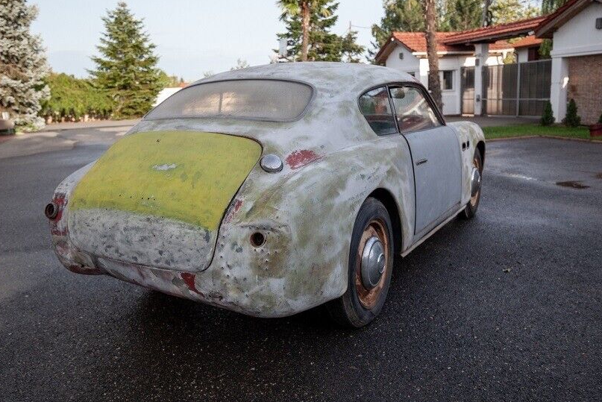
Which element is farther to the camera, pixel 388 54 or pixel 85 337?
pixel 388 54

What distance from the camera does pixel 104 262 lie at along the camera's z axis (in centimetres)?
282

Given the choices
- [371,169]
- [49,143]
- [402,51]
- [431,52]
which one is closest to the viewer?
[371,169]

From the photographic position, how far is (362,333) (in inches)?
121

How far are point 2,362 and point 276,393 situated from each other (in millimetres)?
1587

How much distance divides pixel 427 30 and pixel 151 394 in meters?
15.6

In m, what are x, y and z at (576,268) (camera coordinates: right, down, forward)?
(2.18, 0.54, 4.05)

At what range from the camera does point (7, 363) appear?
9.17 feet

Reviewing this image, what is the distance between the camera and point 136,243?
8.74ft

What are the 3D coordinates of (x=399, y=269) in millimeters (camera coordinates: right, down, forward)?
(804, 559, 4151)

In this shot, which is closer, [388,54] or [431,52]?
[431,52]

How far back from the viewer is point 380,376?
2591mm

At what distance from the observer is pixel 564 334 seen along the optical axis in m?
2.98

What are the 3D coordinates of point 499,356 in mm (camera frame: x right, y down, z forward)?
(1067, 834, 2756)

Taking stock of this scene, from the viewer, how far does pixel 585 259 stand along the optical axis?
14.0ft

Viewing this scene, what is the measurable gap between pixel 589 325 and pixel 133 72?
42.7 meters

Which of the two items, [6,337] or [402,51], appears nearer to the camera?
[6,337]

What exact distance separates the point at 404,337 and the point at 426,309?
1.47 feet

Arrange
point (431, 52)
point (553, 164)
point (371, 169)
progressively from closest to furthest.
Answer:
1. point (371, 169)
2. point (553, 164)
3. point (431, 52)

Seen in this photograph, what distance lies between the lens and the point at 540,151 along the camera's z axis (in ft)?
37.9

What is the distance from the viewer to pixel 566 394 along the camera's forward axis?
2408 mm

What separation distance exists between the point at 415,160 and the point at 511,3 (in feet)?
196

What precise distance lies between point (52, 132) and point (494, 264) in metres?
26.2
